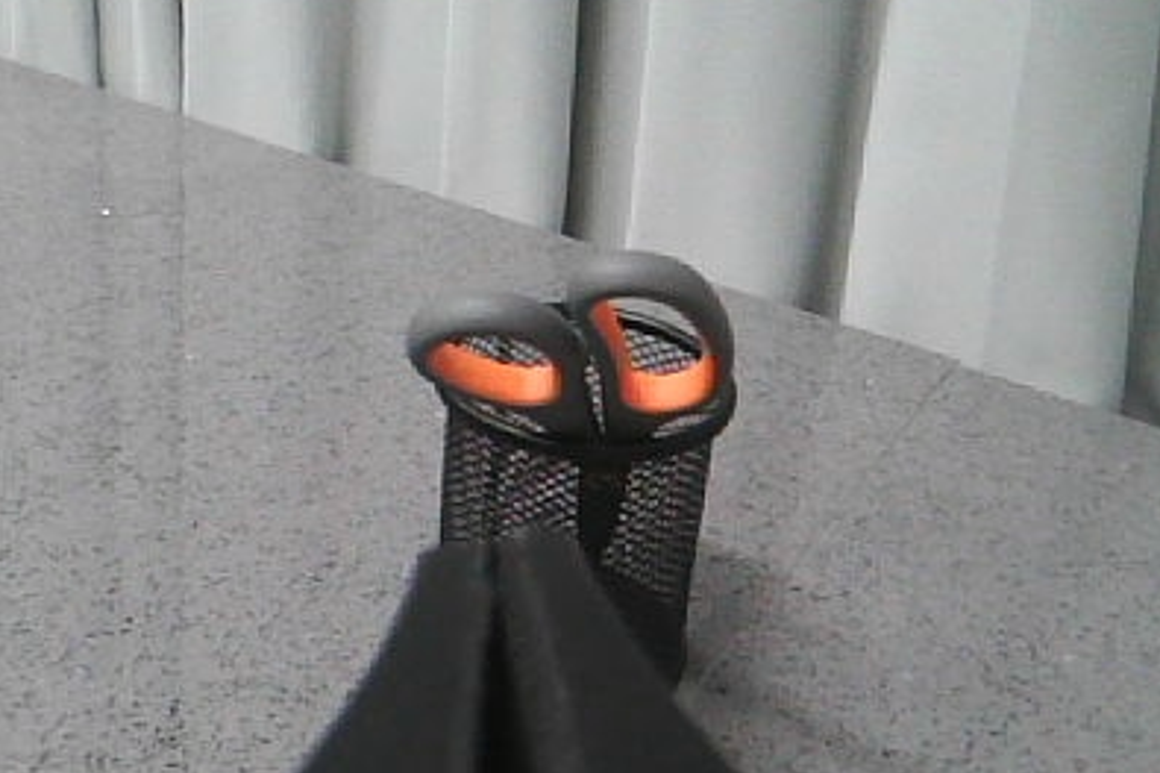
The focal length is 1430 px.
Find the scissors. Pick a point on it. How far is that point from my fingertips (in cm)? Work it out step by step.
Where the fingertips would meet: pixel (509, 645), depth ≈ 11.7 cm
Scissors: pixel (585, 365), depth ≈ 36.3 cm
Ahead = object depth - fingertip depth = 36.3 - 11.7 = 24.6 cm
Right of the fingertips ≈ 2.1 cm
Down from the fingertips ≈ -0.4 cm
Distance = sqrt(ahead^2 + right^2 + down^2) = sqrt(24.6^2 + 2.1^2 + (-0.4)^2) = 24.7 cm
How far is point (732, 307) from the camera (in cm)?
68.8
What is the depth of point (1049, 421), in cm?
60.9
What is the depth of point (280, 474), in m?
0.524
